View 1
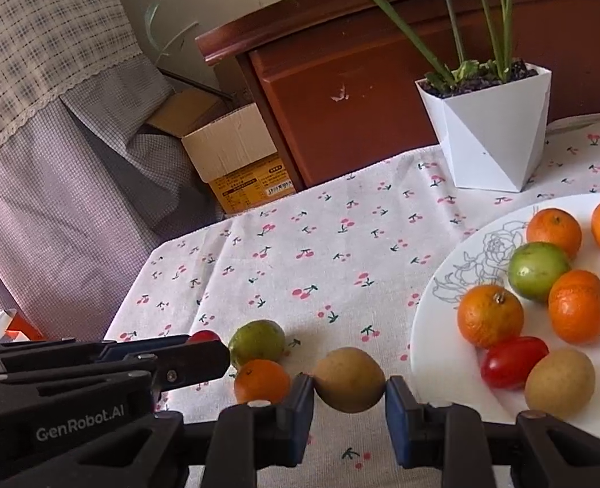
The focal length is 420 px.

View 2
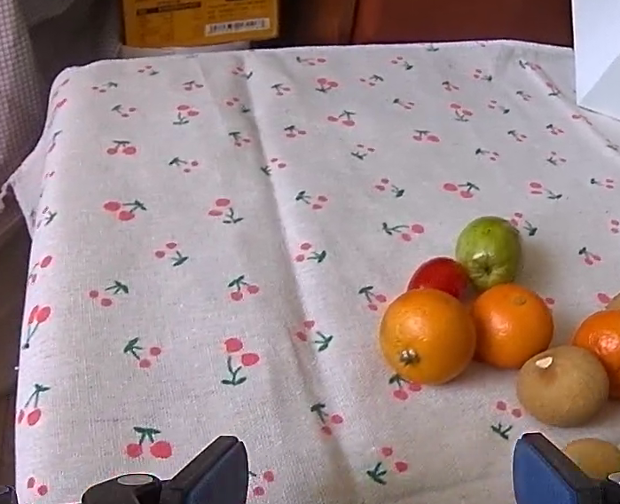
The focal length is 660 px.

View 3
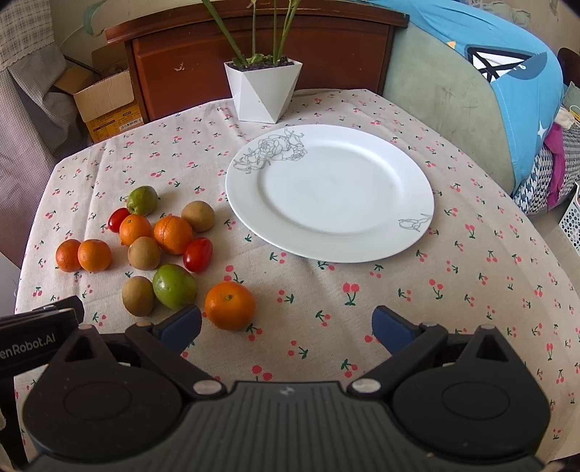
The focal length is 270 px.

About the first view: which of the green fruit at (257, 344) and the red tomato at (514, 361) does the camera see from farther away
the green fruit

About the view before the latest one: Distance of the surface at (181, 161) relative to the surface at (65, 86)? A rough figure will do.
110 mm

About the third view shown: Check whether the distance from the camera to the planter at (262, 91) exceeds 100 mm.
yes

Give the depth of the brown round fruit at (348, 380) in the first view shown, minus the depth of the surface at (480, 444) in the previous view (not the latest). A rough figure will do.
-64 mm

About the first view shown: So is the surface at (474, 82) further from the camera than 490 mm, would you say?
no

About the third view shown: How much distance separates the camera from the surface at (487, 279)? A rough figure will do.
196 mm

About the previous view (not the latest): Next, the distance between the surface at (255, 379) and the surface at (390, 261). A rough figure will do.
80 mm

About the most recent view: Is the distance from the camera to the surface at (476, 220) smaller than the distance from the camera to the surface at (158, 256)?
no

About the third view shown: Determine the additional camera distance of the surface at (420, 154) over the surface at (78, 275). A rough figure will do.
112 mm

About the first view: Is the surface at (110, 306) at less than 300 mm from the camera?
no

